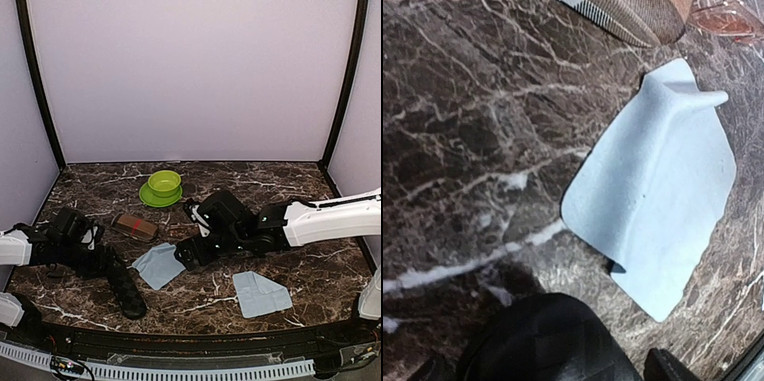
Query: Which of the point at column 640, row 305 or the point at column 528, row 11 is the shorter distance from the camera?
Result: the point at column 528, row 11
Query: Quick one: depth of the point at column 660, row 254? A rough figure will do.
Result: 173 millimetres
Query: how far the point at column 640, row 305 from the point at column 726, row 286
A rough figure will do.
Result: 119 millimetres
